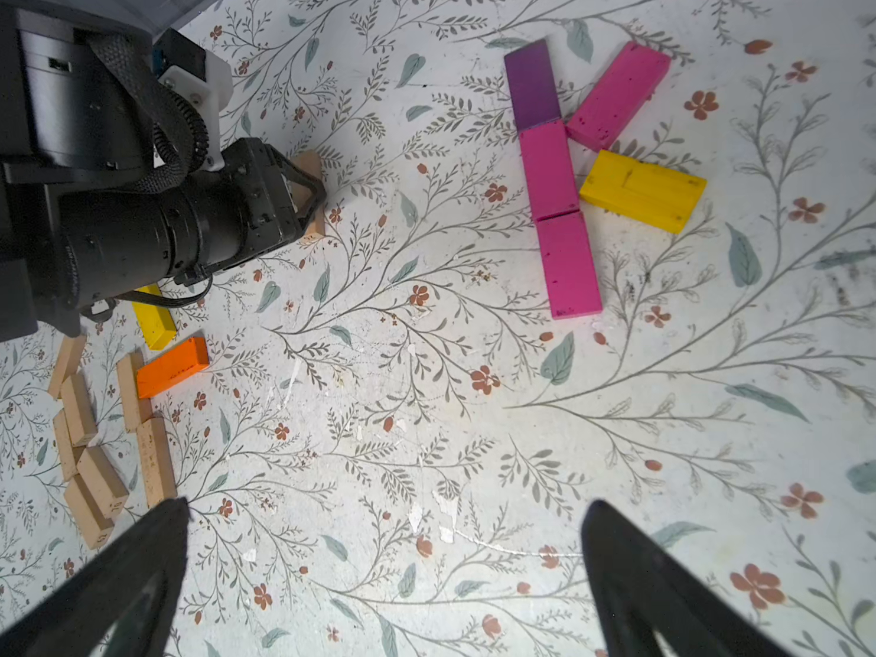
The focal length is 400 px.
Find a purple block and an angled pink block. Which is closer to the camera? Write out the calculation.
Purple block: pixel (529, 61), depth ≈ 28.3 cm
Angled pink block: pixel (635, 73), depth ≈ 25.1 cm
Depths: 25.1 < 28.3
Answer: angled pink block
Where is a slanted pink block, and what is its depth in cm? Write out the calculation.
Position in the image: (553, 191)
Edge pixels: (540, 124), (557, 215)
Size in the image = sqrt((557 - 540)^2 + (215 - 124)^2) = 93 px
Real size ≈ 6.1 cm
Depth = focal length * real size / size in the image = 400 * 6.1 / 93 = 26.2 cm
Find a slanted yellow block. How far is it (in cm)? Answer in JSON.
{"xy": [651, 194], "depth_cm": 23.8}
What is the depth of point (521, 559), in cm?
25.1
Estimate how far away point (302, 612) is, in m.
0.311
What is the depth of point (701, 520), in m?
0.216
